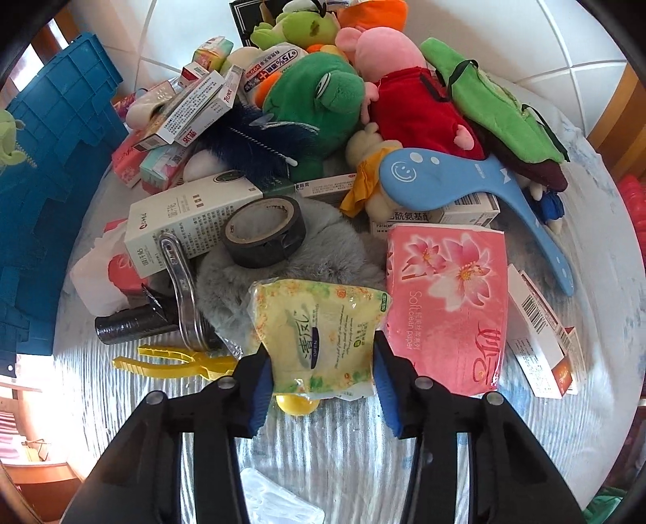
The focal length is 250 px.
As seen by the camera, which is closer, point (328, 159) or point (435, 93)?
point (435, 93)

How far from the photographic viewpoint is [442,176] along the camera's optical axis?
0.516 feet

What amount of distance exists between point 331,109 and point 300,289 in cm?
14.5

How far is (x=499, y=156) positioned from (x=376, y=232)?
0.530 feet

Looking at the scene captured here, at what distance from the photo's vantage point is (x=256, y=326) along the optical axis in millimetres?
103

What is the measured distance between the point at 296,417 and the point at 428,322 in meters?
0.131

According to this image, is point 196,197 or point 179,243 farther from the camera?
point 196,197

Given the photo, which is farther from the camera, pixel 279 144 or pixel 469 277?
pixel 279 144

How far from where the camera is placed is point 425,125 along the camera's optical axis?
168 millimetres

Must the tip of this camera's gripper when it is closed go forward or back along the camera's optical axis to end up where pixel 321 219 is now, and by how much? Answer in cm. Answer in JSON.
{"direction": "forward", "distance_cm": 3.5}

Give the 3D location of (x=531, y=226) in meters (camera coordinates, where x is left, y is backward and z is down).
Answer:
(-0.208, -0.178, -0.047)

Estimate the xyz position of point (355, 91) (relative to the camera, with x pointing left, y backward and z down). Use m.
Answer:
(-0.024, -0.148, -0.135)

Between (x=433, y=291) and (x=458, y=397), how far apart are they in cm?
8.2

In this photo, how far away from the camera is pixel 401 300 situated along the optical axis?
0.146 metres

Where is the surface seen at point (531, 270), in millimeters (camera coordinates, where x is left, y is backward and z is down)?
(-220, -194, -3)

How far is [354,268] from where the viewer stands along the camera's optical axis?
15.2 cm

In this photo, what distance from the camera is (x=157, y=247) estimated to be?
14.8cm

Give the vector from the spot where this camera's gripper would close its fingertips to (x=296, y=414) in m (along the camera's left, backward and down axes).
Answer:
(0.021, -0.035, 0.069)

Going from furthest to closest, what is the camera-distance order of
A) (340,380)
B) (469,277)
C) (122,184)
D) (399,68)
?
1. (122,184)
2. (399,68)
3. (469,277)
4. (340,380)

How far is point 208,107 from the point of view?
173mm

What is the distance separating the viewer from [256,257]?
0.145 meters

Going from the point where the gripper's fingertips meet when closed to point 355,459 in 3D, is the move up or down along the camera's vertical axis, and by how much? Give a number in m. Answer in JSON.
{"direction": "down", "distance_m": 0.119}

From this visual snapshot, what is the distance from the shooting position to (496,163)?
0.183 meters

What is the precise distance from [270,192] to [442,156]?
0.452 feet

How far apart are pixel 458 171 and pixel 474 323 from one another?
4.51 inches

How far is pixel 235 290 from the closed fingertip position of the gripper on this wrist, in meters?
0.064

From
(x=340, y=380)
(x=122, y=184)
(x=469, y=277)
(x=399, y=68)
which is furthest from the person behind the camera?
(x=122, y=184)
